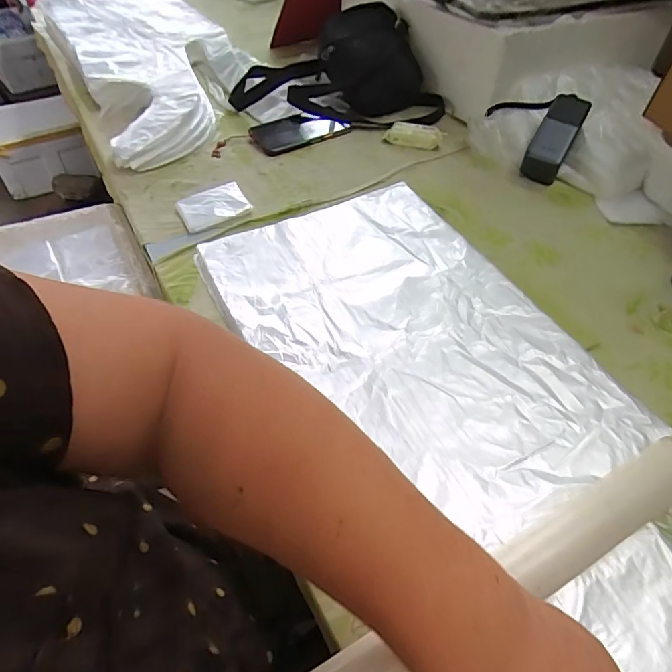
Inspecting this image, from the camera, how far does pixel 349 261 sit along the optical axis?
0.530 metres

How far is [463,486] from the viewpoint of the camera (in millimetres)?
357

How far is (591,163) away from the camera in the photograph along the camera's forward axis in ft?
2.184

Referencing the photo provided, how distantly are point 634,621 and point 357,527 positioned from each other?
23.3 centimetres

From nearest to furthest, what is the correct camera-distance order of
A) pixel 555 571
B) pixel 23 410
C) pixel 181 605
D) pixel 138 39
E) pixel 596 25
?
pixel 23 410 → pixel 181 605 → pixel 555 571 → pixel 596 25 → pixel 138 39

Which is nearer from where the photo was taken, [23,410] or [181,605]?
[23,410]

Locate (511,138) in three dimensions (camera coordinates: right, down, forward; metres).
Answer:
(0.277, -0.313, 0.693)

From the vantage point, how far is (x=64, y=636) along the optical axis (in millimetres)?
169

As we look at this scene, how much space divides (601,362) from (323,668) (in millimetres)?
373

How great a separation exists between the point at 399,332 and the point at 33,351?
1.114ft

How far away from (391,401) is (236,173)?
455 millimetres

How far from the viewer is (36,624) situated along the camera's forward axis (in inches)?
6.34

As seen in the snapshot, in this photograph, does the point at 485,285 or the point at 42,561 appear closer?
the point at 42,561

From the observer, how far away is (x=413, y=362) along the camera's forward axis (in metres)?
0.437

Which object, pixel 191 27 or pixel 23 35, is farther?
pixel 23 35

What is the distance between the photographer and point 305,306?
492mm

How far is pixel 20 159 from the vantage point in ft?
5.206

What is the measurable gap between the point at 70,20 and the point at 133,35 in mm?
137

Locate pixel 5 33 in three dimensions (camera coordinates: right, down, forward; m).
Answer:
(-1.528, -1.400, 2.070)

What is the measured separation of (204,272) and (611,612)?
1.630 ft

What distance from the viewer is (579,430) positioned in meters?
0.392

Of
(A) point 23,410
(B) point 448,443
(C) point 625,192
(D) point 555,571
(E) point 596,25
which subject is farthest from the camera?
(E) point 596,25

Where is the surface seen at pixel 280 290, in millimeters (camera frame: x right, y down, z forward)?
(-62, -52, 504)
